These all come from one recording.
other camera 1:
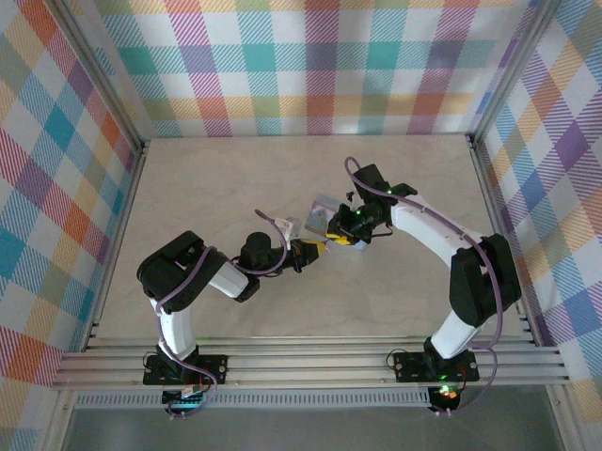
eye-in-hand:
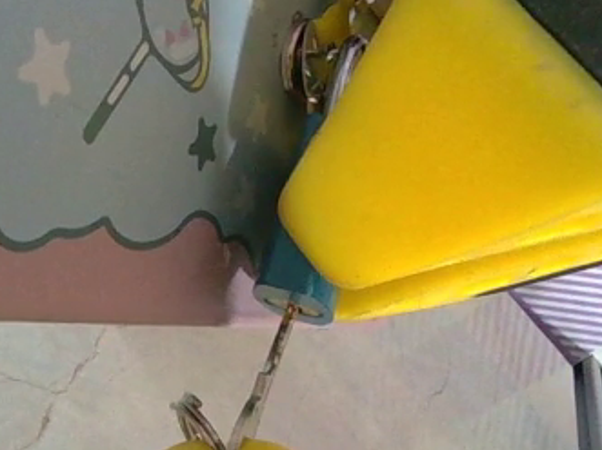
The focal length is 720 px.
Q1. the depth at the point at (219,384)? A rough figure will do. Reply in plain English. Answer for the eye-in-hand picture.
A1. 256 mm.

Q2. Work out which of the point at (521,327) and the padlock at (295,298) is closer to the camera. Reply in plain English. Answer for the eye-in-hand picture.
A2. It's the padlock at (295,298).

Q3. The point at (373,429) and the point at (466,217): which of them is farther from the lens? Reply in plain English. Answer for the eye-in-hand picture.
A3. The point at (373,429) is the more distant one.

